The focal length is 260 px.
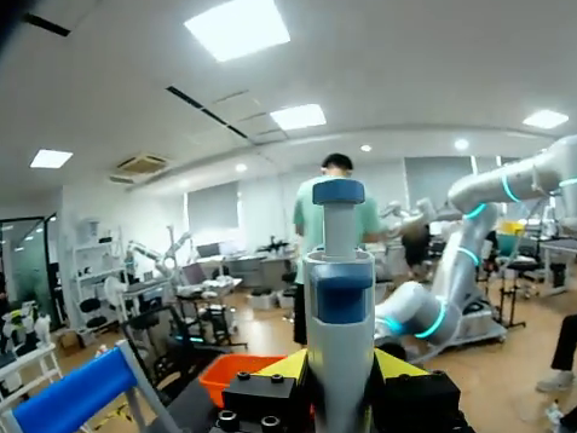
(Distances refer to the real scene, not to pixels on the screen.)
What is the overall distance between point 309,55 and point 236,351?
2.896 metres

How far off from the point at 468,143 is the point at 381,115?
6.665 ft

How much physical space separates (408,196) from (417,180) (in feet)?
1.366

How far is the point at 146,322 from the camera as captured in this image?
1245 millimetres

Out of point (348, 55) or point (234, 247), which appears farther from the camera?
point (234, 247)

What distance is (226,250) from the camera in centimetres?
584.8

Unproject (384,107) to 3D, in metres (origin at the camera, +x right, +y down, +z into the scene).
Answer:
(1.132, -1.438, 2.908)

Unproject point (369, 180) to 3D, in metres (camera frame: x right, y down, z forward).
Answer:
(1.638, -0.765, 5.089)

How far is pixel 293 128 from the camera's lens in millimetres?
3578

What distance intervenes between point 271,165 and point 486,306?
4.304 meters

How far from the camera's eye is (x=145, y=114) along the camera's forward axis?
236.3 centimetres

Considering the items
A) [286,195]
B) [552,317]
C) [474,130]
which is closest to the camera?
[552,317]

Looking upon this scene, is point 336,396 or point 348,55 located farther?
point 348,55

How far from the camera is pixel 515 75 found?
1570 millimetres

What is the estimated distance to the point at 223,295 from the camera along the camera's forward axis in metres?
2.018

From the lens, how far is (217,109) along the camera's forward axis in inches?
106.04

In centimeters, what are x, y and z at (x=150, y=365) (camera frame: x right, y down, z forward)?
(-82.5, 77.1, 111.4)

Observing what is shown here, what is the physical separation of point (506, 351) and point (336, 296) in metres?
2.352

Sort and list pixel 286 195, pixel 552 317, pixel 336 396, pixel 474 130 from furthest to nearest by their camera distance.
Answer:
pixel 286 195 > pixel 474 130 > pixel 552 317 > pixel 336 396

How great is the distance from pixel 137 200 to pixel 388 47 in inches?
211.03

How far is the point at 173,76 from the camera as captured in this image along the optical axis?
6.188ft

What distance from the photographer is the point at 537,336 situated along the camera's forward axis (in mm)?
1273
